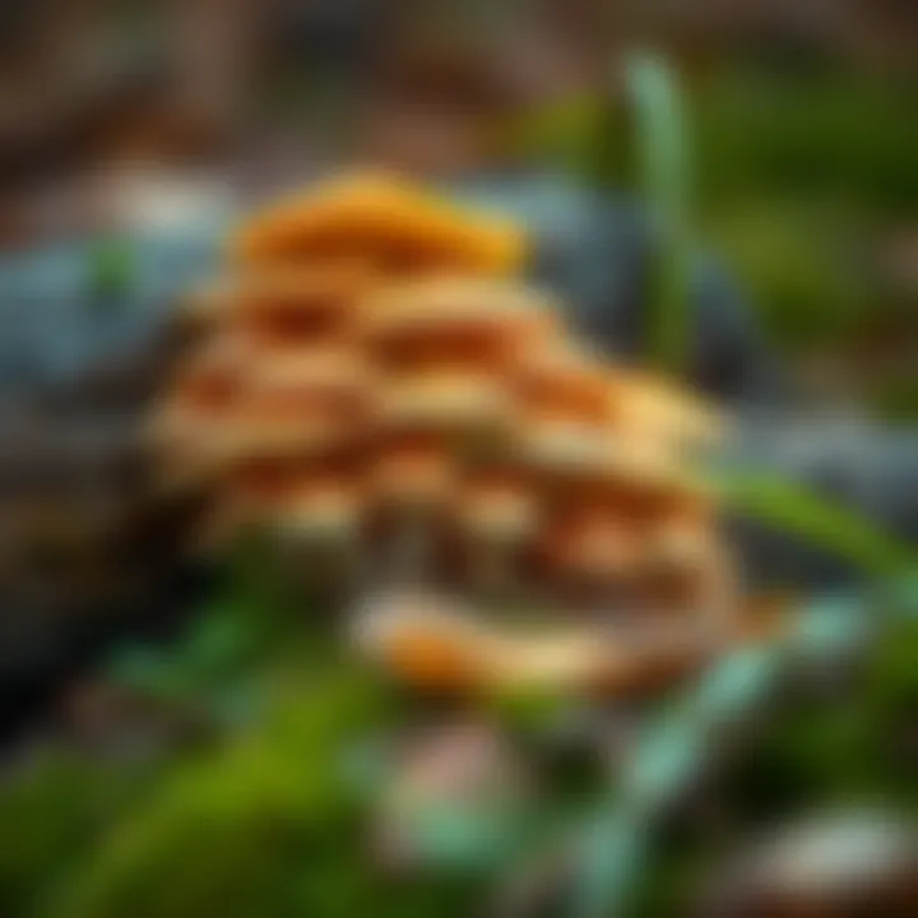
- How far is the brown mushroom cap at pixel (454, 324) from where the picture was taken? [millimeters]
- About 537 mm
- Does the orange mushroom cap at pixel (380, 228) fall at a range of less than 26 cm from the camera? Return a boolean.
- False
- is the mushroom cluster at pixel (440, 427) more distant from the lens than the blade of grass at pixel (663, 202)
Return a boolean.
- False
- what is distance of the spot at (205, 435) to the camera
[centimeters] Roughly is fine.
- About 55 cm
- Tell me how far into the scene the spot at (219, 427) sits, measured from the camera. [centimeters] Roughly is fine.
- About 55 cm
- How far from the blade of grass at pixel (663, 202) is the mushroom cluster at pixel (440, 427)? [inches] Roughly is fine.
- About 4 in
